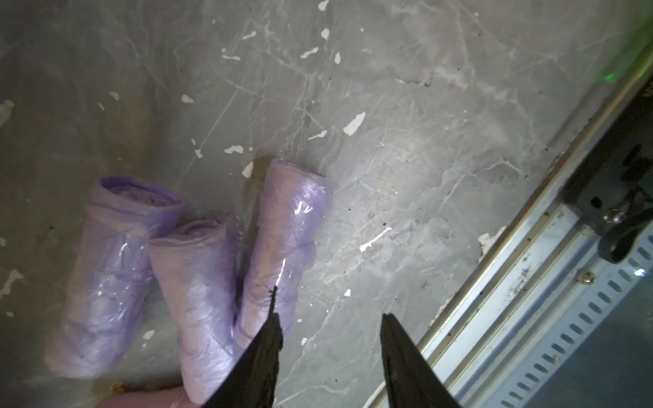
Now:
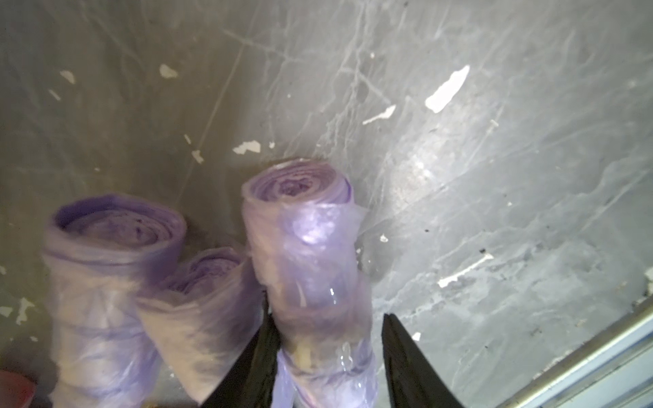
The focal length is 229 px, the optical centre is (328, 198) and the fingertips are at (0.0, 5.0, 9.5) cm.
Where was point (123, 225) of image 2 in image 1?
[140, 195]
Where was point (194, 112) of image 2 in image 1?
[200, 125]
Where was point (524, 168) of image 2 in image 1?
[401, 171]
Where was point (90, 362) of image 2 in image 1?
[98, 299]
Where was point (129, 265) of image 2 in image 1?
[149, 217]
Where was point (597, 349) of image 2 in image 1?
[463, 296]
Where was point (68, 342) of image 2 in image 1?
[87, 278]
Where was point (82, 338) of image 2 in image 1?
[100, 274]
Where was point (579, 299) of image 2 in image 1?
[446, 258]
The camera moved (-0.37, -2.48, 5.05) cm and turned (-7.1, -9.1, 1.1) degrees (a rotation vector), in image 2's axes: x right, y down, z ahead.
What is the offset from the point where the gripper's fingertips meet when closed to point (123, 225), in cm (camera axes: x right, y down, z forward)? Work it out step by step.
Same point in image 1: (140, 195)
Lens distortion: small
With the camera's turn undone = (140, 195) rotated by (7.1, 9.1, -1.1) degrees = (193, 171)
Shift in x = 193 - 123 = 70 px
Pixels from centre = 193 - 328 = -135 px
Depth = (focal length * move right - pixels from centre * move ahead) / shift = (229 * (-0.37) - (-135) * 5.05) / 70 = (-84.73 - (-681.75)) / 70 = 597.02 / 70 = 8.5 cm
Right of the camera = (x - centre x) * depth / focal length = (123 - 328) * 8.5 / 229 = -7.6 cm
Down from the camera = (y - centre y) * depth / focal length = (225 - 198) * 8.5 / 229 = 1.0 cm
From the fingertips = (right, down, depth) - fingertips = (-7.6, 1.0, 8.5) - (0.0, 5.0, 9.5) = (-7.6, -4.0, -1.0) cm
Is that point where the fingertips would close? no
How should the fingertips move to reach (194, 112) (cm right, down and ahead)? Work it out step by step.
Same point in image 1: (200, 125)
Lens distortion: small
With the camera's turn undone = (200, 125) rotated by (7.1, 9.1, -1.1) degrees = (238, 101)
Shift in x = 238 - 194 = 44 px
Pixels from centre = 238 - 328 = -90 px
Depth = (focal length * move right - pixels from centre * move ahead) / shift = (229 * (-0.37) - (-90) * 5.05) / 44 = (-84.73 - (-454.5)) / 44 = 369.77 / 44 = 8.4 cm
Right of the camera: about -4.9 cm
Down from the camera: about -3.0 cm
From the fingertips = (right, down, depth) - fingertips = (-4.9, -3.0, 8.4) - (0.0, 5.0, 9.5) = (-4.9, -8.0, -1.1) cm
Is that point where the fingertips would close? no
